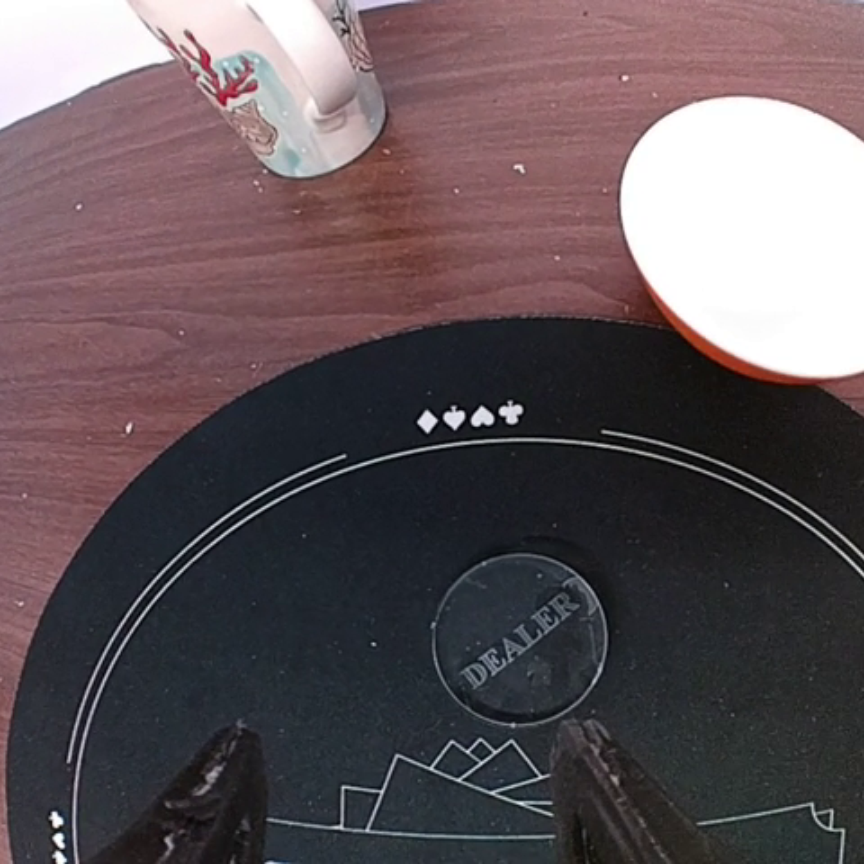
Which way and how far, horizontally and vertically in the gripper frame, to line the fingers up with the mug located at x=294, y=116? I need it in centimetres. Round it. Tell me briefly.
It's 5 cm to the left and 12 cm up.
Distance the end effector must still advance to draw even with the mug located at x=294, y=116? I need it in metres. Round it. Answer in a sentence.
The gripper's remaining advance to be level with the mug located at x=294, y=116 is 0.22 m.
